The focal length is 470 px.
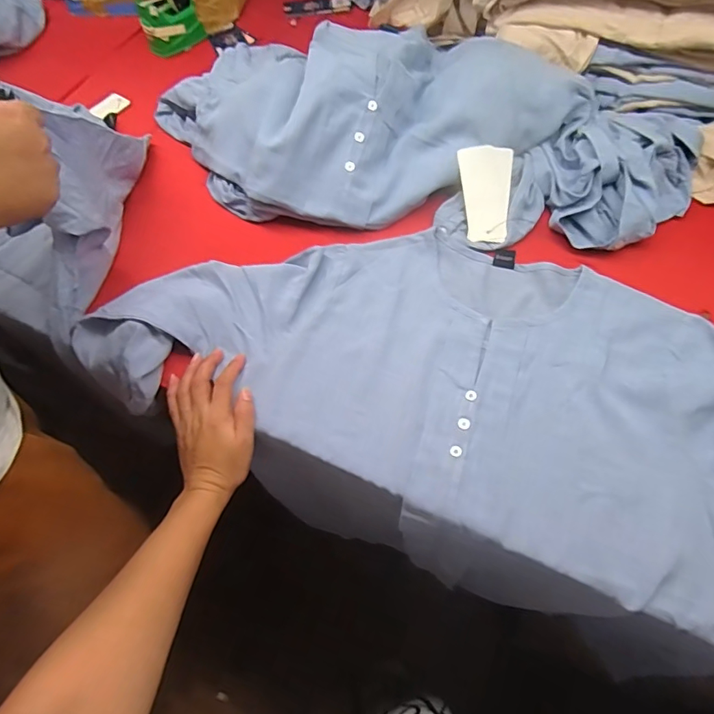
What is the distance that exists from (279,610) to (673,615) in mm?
937

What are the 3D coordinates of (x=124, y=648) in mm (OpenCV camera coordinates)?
(-160, 200, 336)

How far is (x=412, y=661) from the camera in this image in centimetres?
102.8

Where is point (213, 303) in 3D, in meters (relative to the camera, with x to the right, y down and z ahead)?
(-0.166, -0.063, 0.549)

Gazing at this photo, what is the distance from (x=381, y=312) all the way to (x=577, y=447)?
246mm

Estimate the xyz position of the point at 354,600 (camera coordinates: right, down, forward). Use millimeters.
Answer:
(-4, 567, 1121)

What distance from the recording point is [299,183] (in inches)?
22.61

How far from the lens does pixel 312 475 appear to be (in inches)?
31.01

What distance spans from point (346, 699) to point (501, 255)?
1003mm

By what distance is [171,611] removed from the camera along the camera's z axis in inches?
14.98

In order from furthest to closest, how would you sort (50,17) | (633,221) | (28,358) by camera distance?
(50,17)
(28,358)
(633,221)

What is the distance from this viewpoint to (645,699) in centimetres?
76.2

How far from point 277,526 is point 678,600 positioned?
0.927 m

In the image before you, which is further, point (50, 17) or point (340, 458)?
point (50, 17)

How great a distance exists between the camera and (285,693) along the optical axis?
1.062 metres

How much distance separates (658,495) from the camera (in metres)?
0.427

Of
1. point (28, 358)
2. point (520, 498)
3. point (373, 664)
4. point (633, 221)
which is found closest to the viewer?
point (520, 498)

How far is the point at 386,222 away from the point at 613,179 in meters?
0.270

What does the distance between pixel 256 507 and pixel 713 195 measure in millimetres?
1072

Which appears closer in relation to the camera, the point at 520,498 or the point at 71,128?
the point at 520,498

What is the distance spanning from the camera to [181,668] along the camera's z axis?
1.058 meters

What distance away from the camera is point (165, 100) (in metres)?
0.702

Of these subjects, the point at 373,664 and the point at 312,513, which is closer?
the point at 312,513
